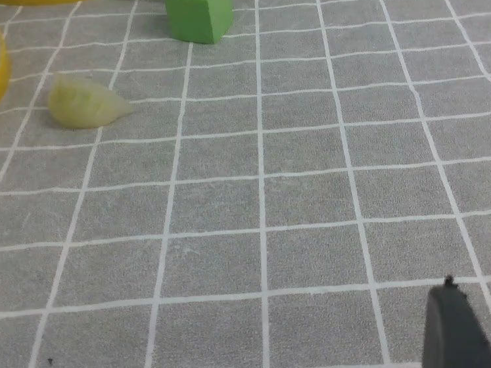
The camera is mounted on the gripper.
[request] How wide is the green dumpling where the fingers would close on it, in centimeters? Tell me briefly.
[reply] The estimated width of the green dumpling is 2.8 cm.
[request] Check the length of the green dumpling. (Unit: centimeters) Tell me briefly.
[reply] From one end to the other, the green dumpling is roughly 4.9 cm.
